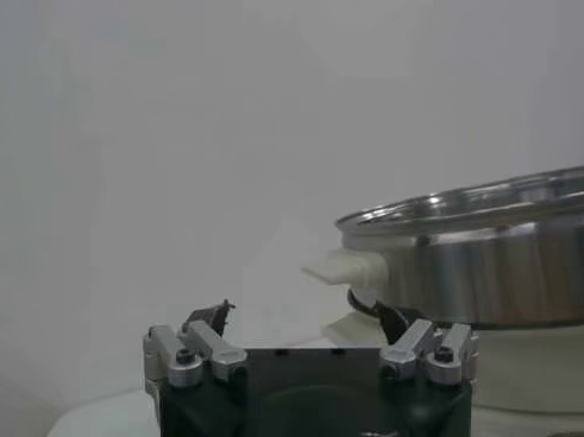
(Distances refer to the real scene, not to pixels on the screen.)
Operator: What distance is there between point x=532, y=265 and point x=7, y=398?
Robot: Roughly 727 mm.
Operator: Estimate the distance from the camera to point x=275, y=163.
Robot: Roughly 661 mm.
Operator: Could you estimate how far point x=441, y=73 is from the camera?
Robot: Roughly 720 mm.
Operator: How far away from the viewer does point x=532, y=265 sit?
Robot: Roughly 216 mm.
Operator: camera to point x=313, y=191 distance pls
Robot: Roughly 680 mm.
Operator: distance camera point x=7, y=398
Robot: Roughly 587 mm.
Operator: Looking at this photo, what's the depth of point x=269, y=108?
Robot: Roughly 653 mm.
